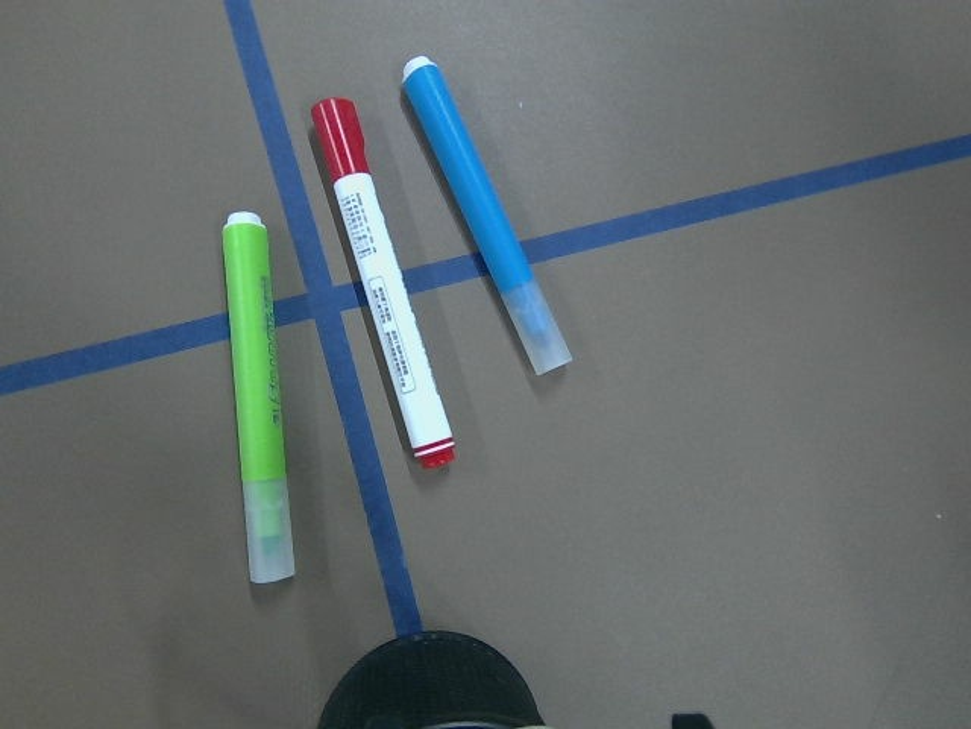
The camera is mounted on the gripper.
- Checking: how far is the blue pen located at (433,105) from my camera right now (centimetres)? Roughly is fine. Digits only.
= 27
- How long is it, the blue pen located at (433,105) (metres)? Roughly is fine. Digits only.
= 0.13
